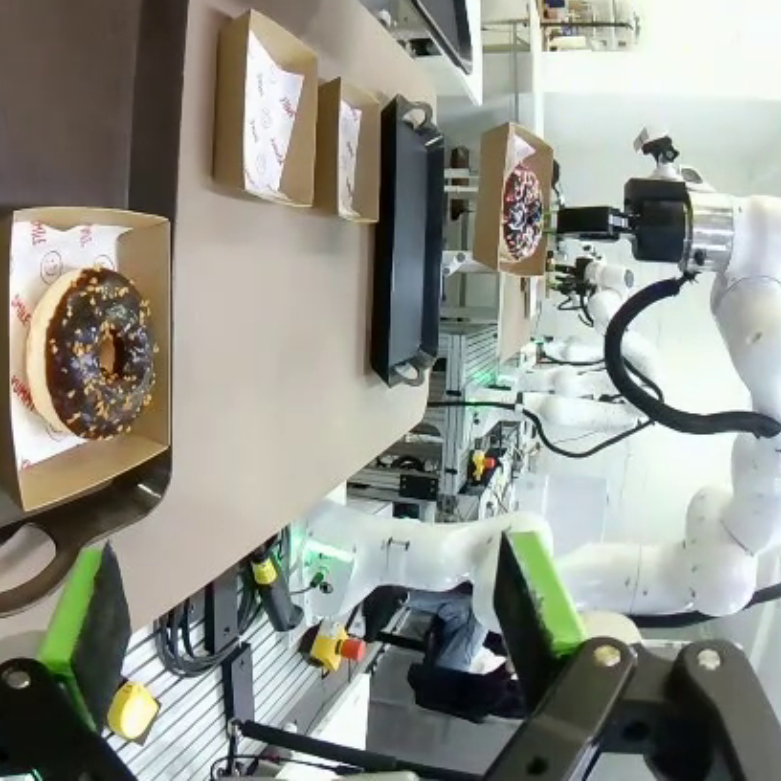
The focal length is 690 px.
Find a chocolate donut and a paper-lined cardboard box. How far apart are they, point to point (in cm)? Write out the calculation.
Chocolate donut: at (89, 339), depth ≈ 34.6 cm
Paper-lined cardboard box: at (245, 125), depth ≈ 51.7 cm
Difference across the image ≈ 17.5 cm
Depth difference = 51.7 - 34.6 = 17.1 cm
Total distance = √(difference across the image² + depth difference²) = √(17.5² + 17.1²) = 24.5 cm
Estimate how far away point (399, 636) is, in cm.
338.9
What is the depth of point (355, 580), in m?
1.085
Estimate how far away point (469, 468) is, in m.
2.792
